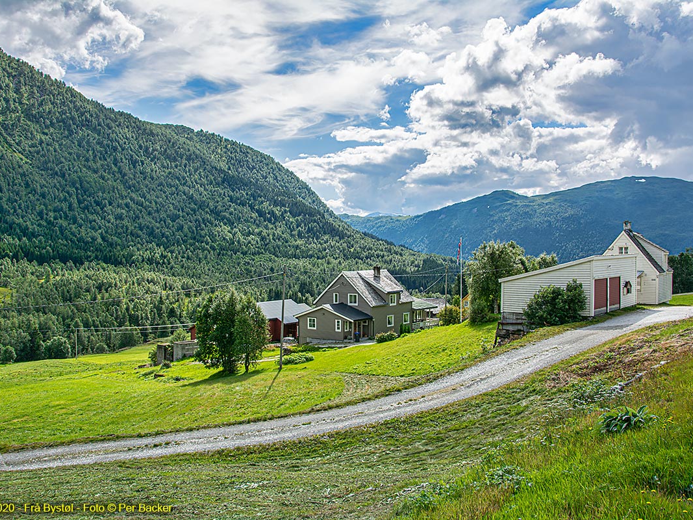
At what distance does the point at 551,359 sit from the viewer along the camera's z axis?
18681 millimetres

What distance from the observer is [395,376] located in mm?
23851

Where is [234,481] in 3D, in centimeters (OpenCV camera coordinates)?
(-270, 537, 1103)

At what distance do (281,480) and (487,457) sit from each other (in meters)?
5.04

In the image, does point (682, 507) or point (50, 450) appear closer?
point (682, 507)

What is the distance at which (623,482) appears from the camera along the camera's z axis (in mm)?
5087

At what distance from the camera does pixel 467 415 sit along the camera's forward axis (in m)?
13.8

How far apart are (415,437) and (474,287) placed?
2724 cm

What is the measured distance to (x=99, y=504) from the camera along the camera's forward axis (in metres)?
9.46

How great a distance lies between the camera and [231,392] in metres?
26.1

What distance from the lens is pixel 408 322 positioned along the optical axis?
204ft

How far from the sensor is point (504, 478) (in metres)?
6.22

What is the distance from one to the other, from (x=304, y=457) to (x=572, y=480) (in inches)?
379

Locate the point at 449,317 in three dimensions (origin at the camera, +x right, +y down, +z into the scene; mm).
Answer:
(10493, 5903, 46860)

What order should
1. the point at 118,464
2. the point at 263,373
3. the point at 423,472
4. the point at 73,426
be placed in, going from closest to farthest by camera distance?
the point at 423,472 → the point at 118,464 → the point at 73,426 → the point at 263,373

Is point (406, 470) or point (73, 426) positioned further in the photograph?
point (73, 426)

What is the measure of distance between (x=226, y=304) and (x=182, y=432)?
17736 mm

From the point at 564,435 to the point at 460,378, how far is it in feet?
37.5

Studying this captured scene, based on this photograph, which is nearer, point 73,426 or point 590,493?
point 590,493

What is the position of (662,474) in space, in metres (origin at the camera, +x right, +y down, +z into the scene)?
(3.49, 2.37, 5.13)

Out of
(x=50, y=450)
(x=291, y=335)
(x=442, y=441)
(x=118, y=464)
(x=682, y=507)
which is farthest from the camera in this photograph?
(x=291, y=335)

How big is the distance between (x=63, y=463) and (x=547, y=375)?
59.0 ft

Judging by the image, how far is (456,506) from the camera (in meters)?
5.62
